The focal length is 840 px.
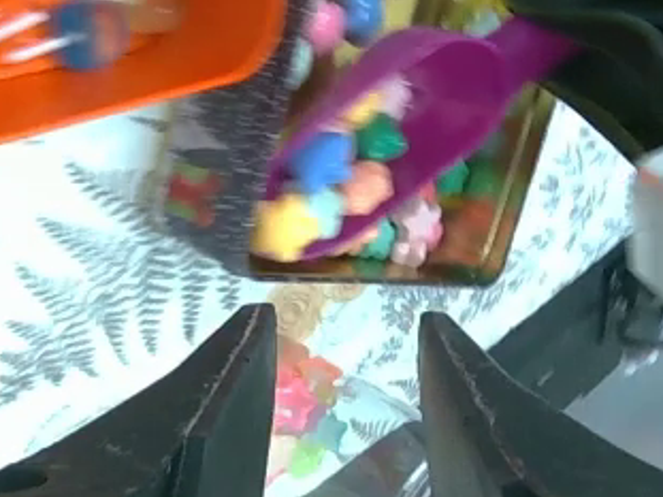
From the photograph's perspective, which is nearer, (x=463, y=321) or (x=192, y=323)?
(x=192, y=323)

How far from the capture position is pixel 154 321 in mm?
328

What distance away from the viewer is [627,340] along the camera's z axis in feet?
2.30

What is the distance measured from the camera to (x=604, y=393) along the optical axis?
0.71 metres

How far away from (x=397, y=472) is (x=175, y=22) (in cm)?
18.3

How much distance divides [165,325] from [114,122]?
8.8cm

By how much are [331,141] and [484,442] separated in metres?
0.22

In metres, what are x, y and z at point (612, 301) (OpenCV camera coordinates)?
(0.223, 0.042, 0.658)

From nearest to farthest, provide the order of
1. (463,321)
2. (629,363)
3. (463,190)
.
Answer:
(463,190) → (463,321) → (629,363)

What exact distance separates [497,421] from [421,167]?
0.24 m

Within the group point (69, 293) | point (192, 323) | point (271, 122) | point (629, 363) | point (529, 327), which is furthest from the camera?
point (629, 363)

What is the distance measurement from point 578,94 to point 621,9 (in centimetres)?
3.8

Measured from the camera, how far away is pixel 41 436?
1.010ft

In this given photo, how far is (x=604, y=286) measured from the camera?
0.64 m

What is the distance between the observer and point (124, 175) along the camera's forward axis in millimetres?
295

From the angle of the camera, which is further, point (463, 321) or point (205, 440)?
point (463, 321)

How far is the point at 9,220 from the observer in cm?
27.0

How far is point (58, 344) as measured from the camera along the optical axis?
0.984ft

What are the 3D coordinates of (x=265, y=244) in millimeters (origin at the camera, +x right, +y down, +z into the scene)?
(-23, -2, 298)

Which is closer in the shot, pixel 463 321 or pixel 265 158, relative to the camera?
pixel 265 158

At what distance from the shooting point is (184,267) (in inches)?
12.97

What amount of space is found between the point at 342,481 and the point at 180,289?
97 millimetres

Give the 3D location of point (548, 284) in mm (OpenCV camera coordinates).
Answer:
(148, 24, 566)
